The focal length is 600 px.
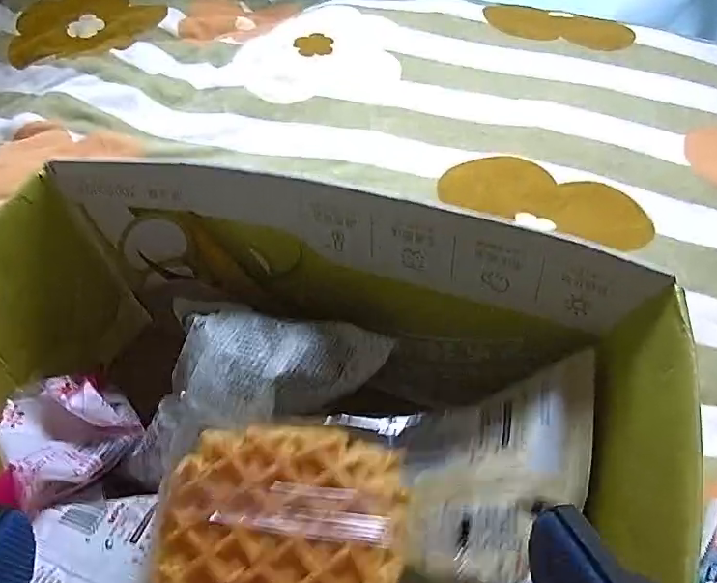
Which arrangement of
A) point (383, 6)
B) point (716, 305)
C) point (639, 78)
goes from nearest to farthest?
point (716, 305), point (639, 78), point (383, 6)

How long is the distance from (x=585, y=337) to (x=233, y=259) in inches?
6.24

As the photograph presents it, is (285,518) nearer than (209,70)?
Yes

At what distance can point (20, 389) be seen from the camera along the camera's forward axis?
0.278 m

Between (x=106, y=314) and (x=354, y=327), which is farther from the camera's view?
(x=106, y=314)

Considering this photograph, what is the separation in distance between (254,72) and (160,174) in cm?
67.3

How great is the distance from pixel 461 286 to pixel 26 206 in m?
0.224

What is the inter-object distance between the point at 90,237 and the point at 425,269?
18.5 centimetres

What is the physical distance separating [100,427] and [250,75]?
2.427ft

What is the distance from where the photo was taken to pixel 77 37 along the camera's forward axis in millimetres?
928

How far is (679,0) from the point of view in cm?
102.6

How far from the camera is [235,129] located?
77.6 cm

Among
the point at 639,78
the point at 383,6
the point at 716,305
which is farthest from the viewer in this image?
the point at 383,6

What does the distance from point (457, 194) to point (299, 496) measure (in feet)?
1.736

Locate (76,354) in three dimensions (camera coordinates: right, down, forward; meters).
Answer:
(-0.160, 0.035, 0.310)

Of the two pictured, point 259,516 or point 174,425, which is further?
point 174,425

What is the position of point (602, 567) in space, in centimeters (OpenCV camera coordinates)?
(4.3, 4.5, 8.6)

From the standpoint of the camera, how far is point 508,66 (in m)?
0.816

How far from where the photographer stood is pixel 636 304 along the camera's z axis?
7.77 inches

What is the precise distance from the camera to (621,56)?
31.99 inches

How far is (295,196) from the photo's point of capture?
23.6 cm

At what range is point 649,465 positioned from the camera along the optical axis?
0.526 ft

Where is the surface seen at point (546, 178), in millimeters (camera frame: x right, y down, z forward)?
(221, -133, 661)
